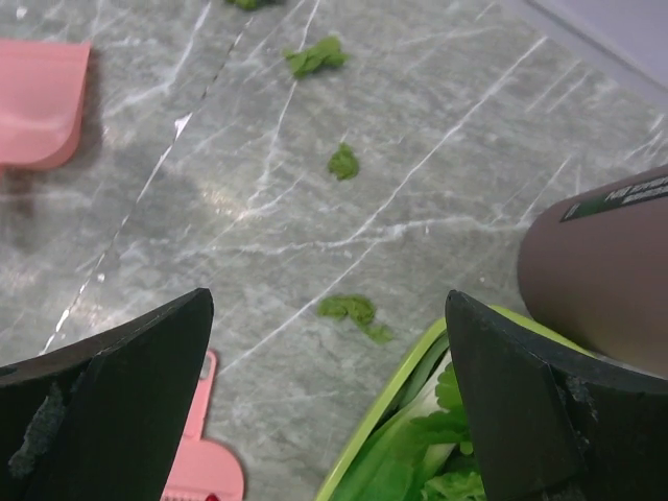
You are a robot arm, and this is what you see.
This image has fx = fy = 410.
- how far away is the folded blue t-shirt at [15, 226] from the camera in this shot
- I can't tell, because I don't see any folded blue t-shirt.
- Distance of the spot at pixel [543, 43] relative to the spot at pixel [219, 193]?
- Going straight from the spot at pixel [219, 193] to the spot at pixel [543, 43] covers 38.1cm.
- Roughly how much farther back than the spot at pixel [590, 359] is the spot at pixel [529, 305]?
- Relative to the spot at pixel [590, 359], the spot at pixel [529, 305] is further back by 33.1cm.
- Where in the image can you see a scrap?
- [355, 309]
